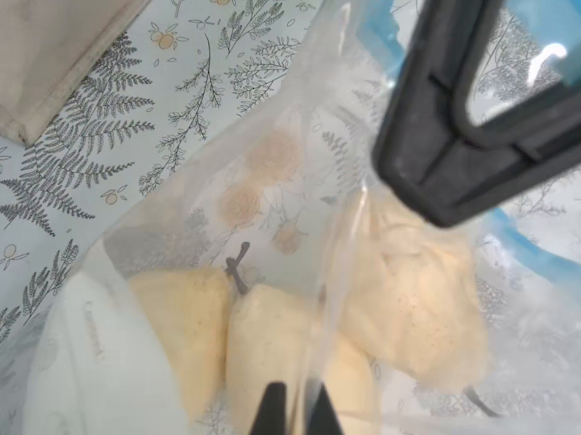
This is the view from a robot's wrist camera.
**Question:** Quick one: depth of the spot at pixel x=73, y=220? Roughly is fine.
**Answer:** 29 centimeters

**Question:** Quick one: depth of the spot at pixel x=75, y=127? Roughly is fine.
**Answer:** 30 centimeters

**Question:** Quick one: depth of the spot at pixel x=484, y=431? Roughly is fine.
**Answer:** 23 centimeters

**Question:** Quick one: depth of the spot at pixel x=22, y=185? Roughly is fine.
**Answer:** 29 centimeters

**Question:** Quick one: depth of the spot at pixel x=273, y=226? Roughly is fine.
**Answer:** 26 centimeters

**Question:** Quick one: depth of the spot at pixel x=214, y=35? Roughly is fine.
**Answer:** 32 centimeters

